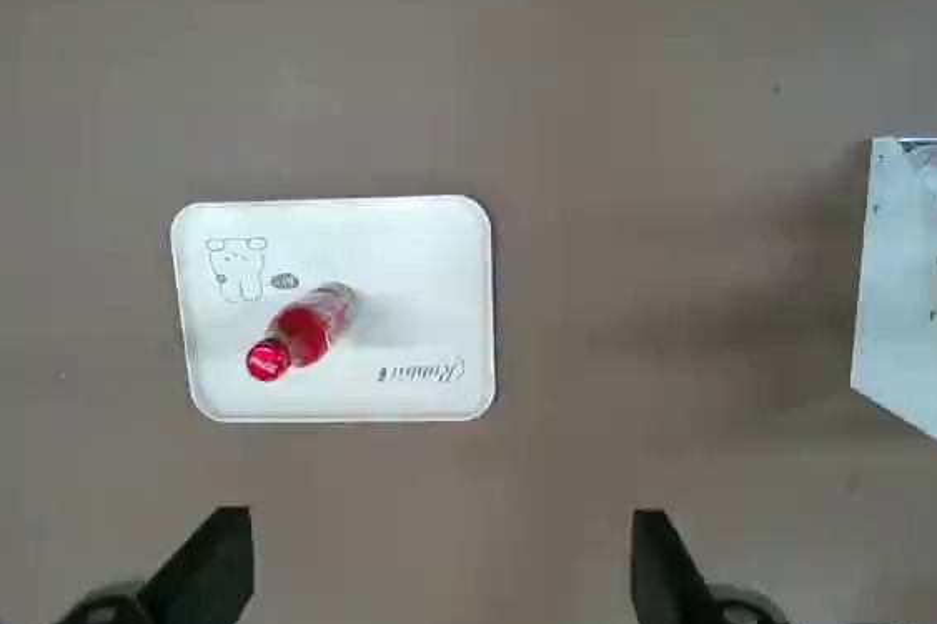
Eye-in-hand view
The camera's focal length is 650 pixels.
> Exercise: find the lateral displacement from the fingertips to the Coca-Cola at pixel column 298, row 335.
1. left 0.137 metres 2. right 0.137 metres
1
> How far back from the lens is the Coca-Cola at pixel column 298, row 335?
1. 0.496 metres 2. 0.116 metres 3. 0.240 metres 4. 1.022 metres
1
